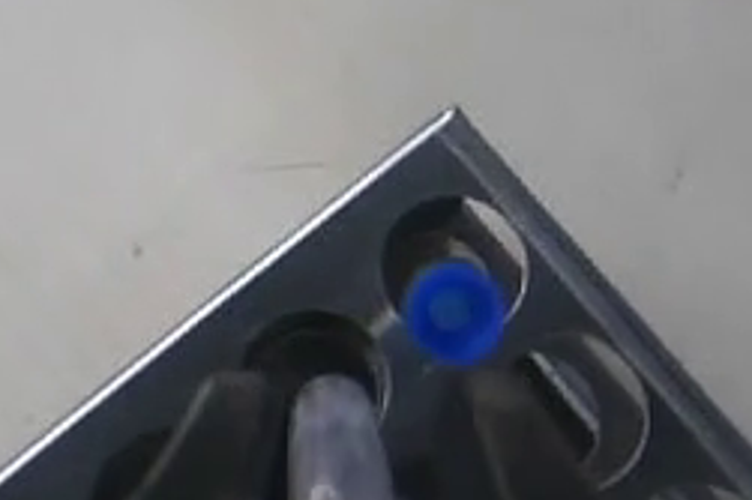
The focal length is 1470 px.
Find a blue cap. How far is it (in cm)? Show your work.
Pixel: (453, 300)
Edges: (419, 275), (493, 349)
Size in pixels = √((493 − 419)² + (349 − 275)²) = 105 px
True size ≈ 1.2 cm
Distance = focal length × true size / size in pixels = 1470 × 1.2 / 105 = 16.8 cm
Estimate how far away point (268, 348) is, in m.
0.204
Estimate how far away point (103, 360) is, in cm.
28.0
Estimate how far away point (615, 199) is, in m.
0.289
